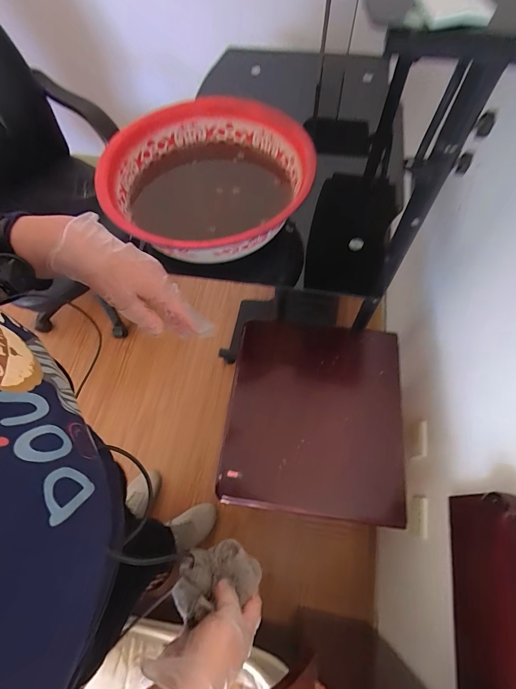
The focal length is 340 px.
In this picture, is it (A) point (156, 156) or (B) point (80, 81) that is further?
(B) point (80, 81)

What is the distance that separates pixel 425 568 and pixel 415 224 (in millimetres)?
902

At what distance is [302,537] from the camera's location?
112.4 cm

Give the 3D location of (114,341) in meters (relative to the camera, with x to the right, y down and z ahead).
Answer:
(-0.596, -0.014, 1.429)

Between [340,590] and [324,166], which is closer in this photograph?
[340,590]

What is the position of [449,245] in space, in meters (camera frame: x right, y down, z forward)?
(0.494, -0.255, 0.892)

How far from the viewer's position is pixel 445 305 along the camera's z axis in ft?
3.320

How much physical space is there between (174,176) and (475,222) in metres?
0.676

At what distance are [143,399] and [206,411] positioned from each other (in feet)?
0.850

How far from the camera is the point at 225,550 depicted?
0.447m

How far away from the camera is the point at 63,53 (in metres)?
1.375

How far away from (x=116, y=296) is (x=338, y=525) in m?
1.034

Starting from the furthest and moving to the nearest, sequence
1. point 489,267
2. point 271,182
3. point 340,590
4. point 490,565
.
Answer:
point 340,590
point 489,267
point 271,182
point 490,565

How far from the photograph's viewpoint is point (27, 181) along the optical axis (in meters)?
1.111

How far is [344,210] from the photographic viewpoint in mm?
1361

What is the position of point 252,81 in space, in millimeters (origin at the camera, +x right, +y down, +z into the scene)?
(-17, -810, 1064)

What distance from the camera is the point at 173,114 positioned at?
2.281 ft

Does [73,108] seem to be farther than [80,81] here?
No

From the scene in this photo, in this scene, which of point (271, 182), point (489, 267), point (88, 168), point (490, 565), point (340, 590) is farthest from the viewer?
point (88, 168)

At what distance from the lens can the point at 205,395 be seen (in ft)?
4.610

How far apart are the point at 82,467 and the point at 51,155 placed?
1273mm

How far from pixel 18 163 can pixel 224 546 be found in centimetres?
127.2

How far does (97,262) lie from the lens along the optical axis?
0.362 meters
